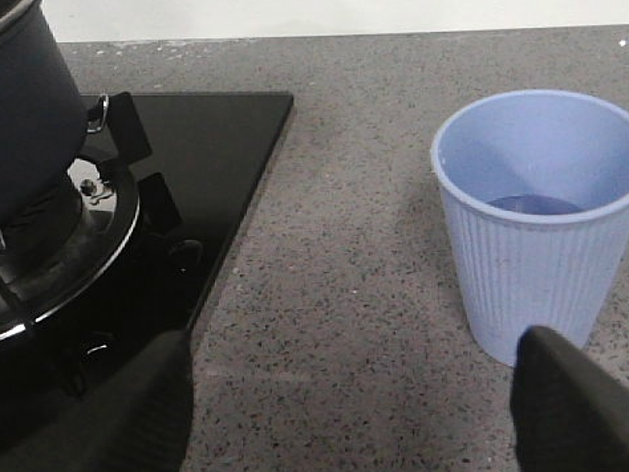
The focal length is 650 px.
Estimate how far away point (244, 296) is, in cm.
34.9
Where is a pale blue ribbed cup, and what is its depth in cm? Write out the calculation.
Position in the image: (563, 161)
Endpoints: (529, 90), (586, 341)
Apparent size = √((586 − 529)² + (341 − 90)²) = 257 px
Actual size ≈ 11.2 cm
Distance = focal length × actual size ÷ apparent size = 650 × 11.2 ÷ 257 = 28.3 cm
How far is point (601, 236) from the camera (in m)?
0.224
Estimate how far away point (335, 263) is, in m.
0.359
